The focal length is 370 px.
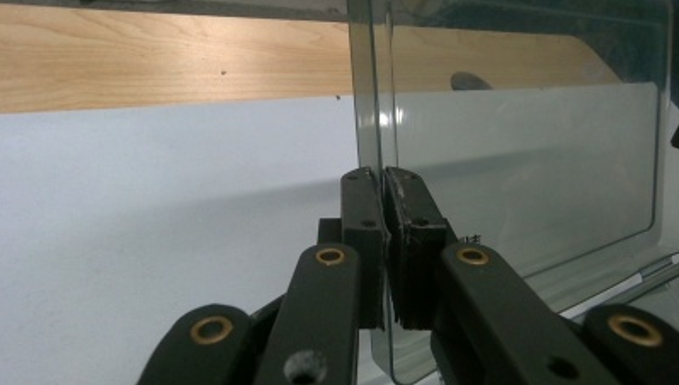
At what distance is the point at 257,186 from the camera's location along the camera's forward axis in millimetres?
177

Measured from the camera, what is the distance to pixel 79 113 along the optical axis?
0.167 meters

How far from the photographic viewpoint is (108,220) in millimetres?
146

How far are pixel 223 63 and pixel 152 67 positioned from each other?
43 mm

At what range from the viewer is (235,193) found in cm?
17.1

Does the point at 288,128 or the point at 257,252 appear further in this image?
the point at 288,128

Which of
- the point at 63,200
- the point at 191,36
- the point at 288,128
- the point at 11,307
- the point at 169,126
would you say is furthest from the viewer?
the point at 191,36

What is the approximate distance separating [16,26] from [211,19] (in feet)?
0.357

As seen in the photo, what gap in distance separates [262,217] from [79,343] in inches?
3.16

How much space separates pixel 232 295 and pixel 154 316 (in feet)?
0.093

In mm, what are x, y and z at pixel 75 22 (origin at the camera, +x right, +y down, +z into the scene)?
(-157, -101, 219)

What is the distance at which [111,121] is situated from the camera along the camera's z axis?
0.170 metres

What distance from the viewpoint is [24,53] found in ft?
0.646

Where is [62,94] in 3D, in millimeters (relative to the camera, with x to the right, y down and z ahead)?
(-145, -51, 193)

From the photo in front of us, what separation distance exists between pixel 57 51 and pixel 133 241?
0.137m

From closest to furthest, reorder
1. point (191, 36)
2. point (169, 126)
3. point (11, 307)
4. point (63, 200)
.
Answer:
1. point (11, 307)
2. point (63, 200)
3. point (169, 126)
4. point (191, 36)

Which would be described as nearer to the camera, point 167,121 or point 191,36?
point 167,121

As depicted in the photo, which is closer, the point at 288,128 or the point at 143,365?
the point at 143,365

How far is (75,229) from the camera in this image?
0.462 ft

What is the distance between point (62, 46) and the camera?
207 mm

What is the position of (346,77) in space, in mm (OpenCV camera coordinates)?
(5, -85, 275)

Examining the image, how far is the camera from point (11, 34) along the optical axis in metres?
0.200

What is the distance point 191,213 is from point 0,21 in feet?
0.542
